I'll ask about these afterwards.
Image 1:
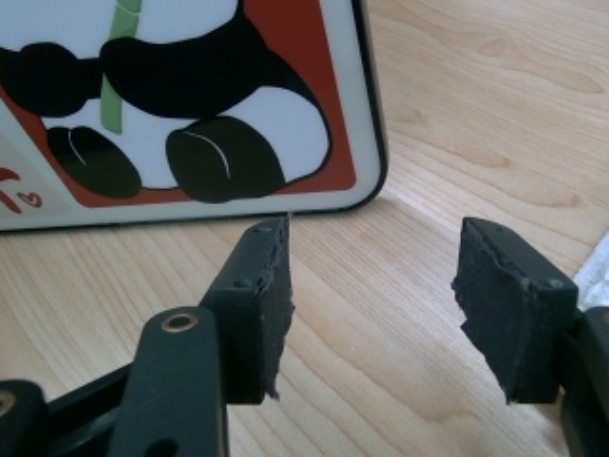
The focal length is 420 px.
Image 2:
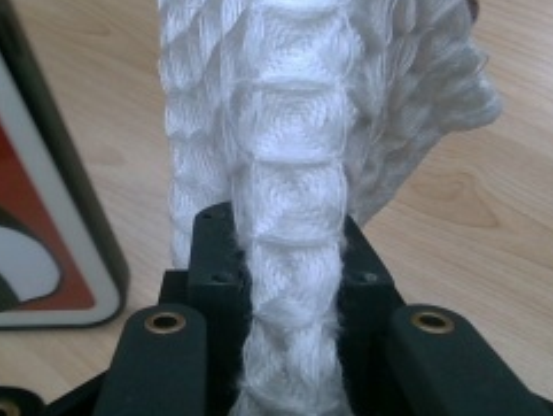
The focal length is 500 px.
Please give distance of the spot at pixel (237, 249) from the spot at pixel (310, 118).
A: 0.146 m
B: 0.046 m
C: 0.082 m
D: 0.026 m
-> D
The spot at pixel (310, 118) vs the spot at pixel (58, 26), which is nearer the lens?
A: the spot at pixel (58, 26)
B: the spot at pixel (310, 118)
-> B
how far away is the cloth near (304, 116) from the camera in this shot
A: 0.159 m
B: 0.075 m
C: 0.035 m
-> B
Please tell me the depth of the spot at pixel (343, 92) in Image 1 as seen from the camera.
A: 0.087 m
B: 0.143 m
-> B
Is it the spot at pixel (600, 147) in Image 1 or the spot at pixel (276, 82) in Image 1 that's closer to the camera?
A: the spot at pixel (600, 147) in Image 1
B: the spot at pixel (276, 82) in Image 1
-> B
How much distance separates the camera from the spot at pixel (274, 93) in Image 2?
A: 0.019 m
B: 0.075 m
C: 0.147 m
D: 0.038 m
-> B
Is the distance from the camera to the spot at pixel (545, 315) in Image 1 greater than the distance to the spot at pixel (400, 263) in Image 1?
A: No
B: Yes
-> A
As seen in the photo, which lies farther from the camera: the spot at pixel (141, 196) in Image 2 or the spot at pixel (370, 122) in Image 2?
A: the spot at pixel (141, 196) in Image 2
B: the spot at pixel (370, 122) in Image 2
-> A
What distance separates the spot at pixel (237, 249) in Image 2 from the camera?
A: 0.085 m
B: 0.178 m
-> A
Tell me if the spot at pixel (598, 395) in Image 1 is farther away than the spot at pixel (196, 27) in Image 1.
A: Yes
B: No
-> B
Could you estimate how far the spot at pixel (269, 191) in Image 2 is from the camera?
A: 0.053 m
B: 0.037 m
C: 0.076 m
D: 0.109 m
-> C
